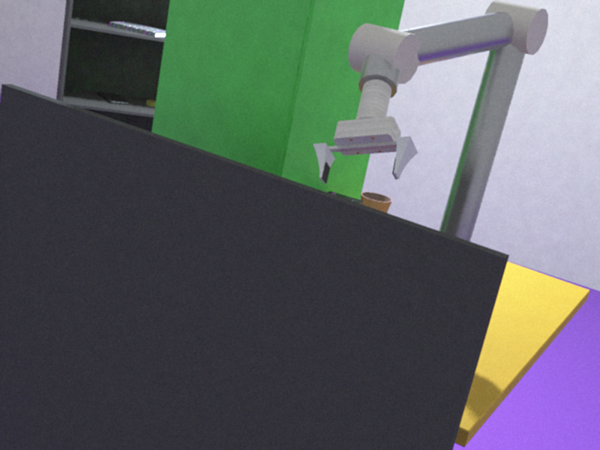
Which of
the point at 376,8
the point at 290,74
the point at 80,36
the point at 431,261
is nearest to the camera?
the point at 431,261

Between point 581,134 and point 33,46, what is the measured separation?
3981mm

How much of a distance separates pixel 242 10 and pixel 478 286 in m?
0.729

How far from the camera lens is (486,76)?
4.490ft

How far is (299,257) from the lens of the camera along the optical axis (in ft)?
3.780

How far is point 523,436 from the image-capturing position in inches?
106.88

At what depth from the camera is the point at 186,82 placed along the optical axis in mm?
1574

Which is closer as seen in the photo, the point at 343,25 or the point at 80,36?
the point at 343,25

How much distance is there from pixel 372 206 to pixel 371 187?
283.8 cm

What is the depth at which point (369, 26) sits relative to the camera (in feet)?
4.076

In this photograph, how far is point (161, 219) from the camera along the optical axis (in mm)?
1274

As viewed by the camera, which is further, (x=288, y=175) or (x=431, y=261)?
(x=288, y=175)

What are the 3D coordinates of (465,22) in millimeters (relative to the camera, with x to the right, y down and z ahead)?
(268, -328, 1289)

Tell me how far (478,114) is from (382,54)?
26.3 centimetres

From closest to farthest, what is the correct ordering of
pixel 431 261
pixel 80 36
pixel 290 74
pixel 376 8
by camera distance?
pixel 431 261
pixel 290 74
pixel 376 8
pixel 80 36

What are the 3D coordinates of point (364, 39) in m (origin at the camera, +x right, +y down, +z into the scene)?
(0.100, -0.287, 1.227)

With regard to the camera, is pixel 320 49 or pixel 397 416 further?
pixel 320 49

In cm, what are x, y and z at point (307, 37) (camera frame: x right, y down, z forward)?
(1.4, -32.6, 138.0)

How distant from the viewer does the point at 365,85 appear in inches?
47.26

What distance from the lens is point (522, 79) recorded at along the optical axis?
440.2 centimetres

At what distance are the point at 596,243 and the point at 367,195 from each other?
8.708 ft

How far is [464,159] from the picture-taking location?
1.404 meters

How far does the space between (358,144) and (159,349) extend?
484mm
